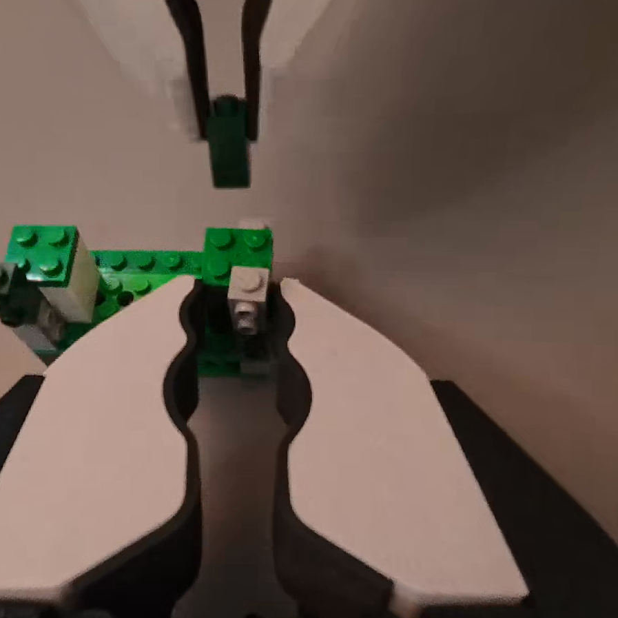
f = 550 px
In the actual world, the green Lego build located at (143,271) is how far from the small dark green brick located at (229,157)?
My estimate is 0.054 m.
Quick one: the small dark green brick located at (229,157) or the green Lego build located at (143,271), which is farther out from the camera?
That would be the green Lego build.
Between point (344,97) and point (364,506), which is nearer the lens?
Point (364,506), I think.
Is point (358,25) more in the foreground than point (142,489)? Return a boolean.
false
